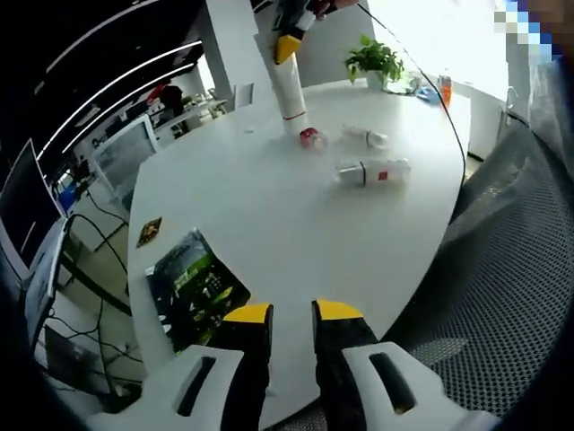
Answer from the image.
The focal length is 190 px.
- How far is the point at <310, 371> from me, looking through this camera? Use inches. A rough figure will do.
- 5 inches
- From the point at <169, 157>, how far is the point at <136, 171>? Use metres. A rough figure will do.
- 0.48 metres
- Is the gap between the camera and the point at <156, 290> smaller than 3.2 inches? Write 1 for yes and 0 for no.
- 0
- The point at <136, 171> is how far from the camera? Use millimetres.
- 844 millimetres
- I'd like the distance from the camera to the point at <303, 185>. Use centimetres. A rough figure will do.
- 30 centimetres
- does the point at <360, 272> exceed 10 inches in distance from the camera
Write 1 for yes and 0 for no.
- 0
